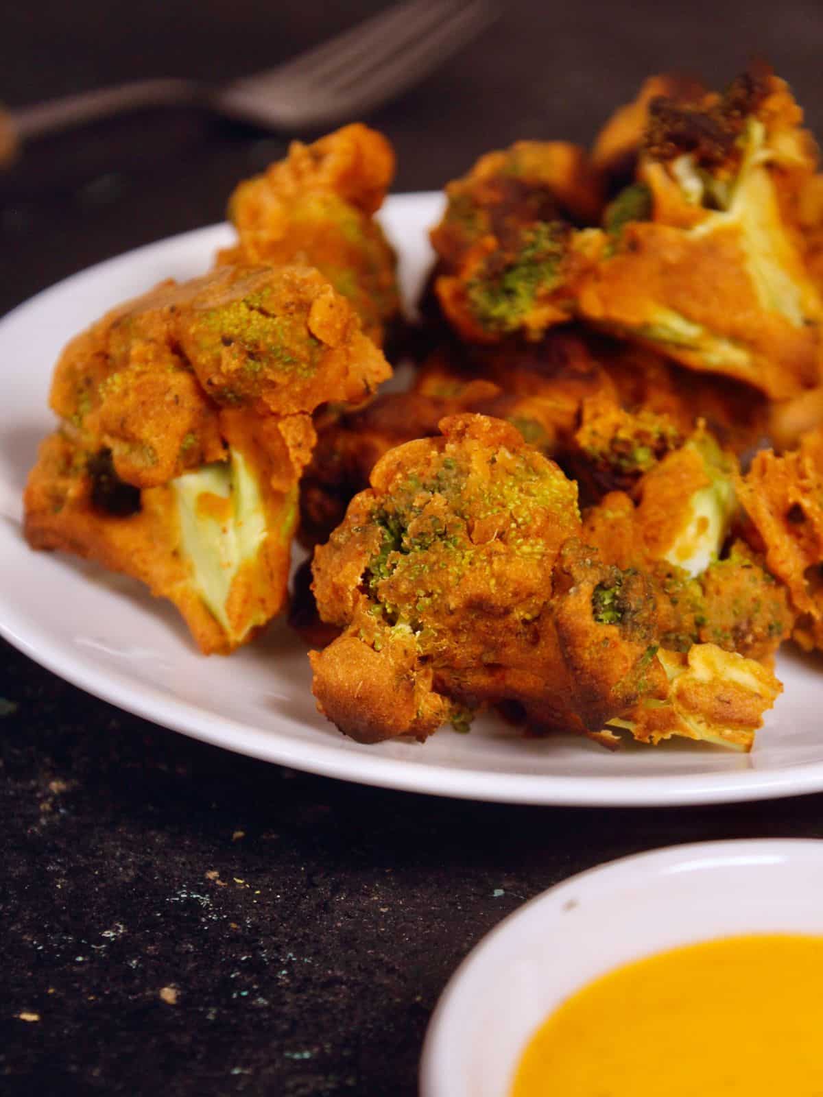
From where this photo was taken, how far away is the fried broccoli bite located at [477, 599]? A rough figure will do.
It's roughly 29 cm from the lens.
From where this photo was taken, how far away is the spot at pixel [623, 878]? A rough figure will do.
It's roughly 26 cm from the lens.
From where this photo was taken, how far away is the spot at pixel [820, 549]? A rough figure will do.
It's roughly 31 cm from the lens.
